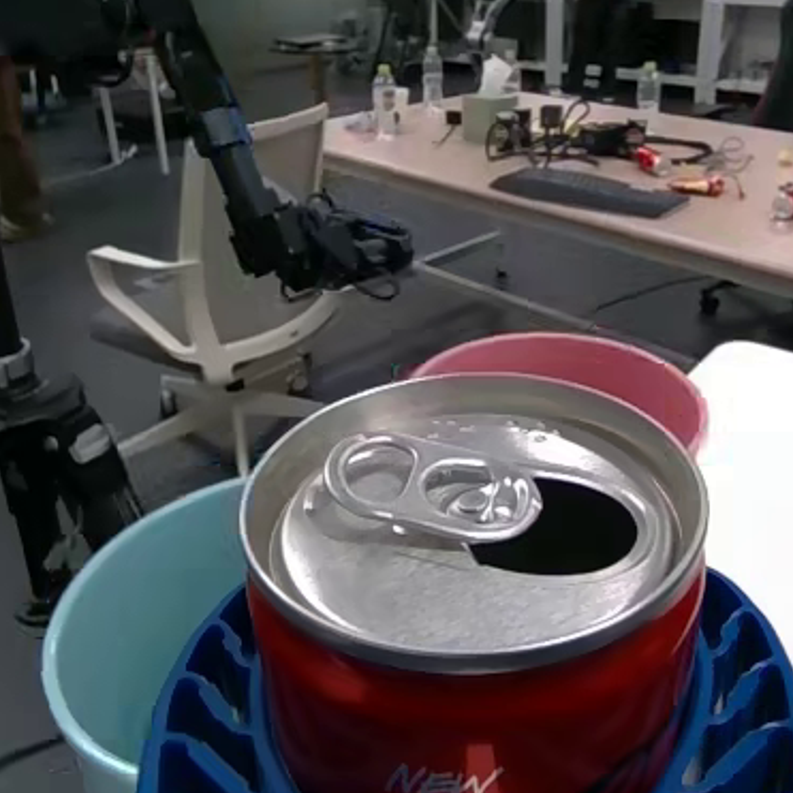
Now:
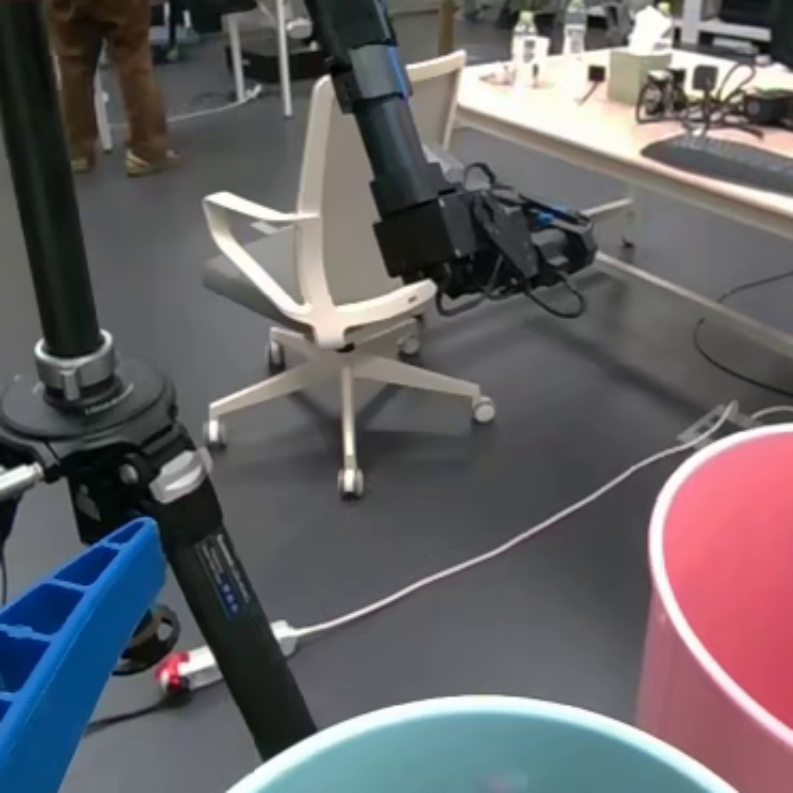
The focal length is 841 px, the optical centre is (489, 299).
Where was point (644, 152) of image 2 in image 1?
[493, 185]
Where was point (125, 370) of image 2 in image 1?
[40, 372]
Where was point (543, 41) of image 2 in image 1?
[403, 91]
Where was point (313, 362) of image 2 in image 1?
[204, 403]
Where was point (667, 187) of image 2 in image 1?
[515, 213]
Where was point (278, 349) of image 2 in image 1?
[170, 396]
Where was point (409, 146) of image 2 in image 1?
[251, 178]
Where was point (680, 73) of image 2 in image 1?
[526, 113]
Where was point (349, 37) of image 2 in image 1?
[200, 103]
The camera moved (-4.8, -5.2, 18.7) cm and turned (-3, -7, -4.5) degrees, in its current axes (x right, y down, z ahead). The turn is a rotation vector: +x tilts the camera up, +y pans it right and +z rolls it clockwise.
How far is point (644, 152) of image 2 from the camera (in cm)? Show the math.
Match in image 1: (493, 185)
Lens distortion: small
Without the rotation = (493, 185) rotated by (3, 7, 4.5) degrees = (608, 143)
Parallax in x = 608 - 644 = -36 px
Pixels from centre = 608 - 489 = 119 px
Depth = (focal length * move right - pixels from centre * move ahead) / parallax = (841 * (-4.8) - 119 * 18.7) / (-36) = (-4036.8 - 2225.3) / (-36) = -6262.1 / (-36) = 173.9 cm
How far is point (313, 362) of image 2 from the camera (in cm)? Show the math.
Match in image 1: (204, 403)
Lens distortion: small
Without the rotation = (204, 403) rotated by (3, 7, 4.5) degrees = (310, 338)
Parallax in y = 338 - 362 = -24 px
Pixels from centre = 338 - 299 = 39 px
Depth = (focal length * move down - pixels from centre * move ahead) / parallax = (841 * (-5.2) - 39 * 18.7) / (-24) = (-4373.2 - 729.3) / (-24) = -5102.5 / (-24) = 212.6 cm
